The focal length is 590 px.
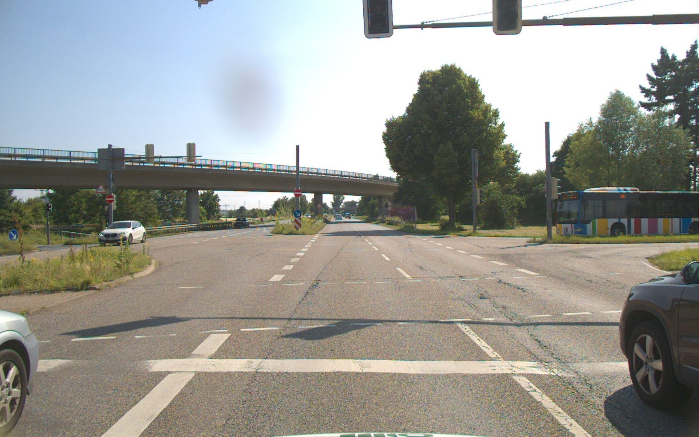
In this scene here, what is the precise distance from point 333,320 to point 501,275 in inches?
292

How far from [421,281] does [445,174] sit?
131 ft

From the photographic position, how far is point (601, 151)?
156 ft

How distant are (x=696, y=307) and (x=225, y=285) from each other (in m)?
10.1

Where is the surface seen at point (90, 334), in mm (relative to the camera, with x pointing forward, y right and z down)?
(7508, -3384, 1456)

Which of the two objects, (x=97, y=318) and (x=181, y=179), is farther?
(x=181, y=179)

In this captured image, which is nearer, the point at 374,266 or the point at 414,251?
the point at 374,266

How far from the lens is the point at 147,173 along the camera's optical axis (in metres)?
64.9

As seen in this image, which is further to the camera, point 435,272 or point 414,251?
point 414,251

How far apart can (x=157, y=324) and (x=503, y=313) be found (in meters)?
5.26

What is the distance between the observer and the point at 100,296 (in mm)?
10943

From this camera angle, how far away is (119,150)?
4331 cm

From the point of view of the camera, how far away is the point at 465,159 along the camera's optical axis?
53164mm

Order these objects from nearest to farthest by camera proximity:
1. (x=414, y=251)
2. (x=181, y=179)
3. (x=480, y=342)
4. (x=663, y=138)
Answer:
(x=480, y=342) → (x=414, y=251) → (x=663, y=138) → (x=181, y=179)

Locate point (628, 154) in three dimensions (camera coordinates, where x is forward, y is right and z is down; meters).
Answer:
(47.37, 22.01, -4.60)

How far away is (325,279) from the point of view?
45.5 ft

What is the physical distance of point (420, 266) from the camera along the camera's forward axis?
1764 centimetres

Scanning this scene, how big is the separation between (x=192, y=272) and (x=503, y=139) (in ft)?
155

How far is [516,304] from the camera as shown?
33.1 ft

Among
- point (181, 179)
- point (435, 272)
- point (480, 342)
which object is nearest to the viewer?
point (480, 342)

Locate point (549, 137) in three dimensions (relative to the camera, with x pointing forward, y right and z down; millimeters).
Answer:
(32928, 10882, -4152)

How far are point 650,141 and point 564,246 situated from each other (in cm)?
2469

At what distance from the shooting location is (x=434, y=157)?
5173 centimetres
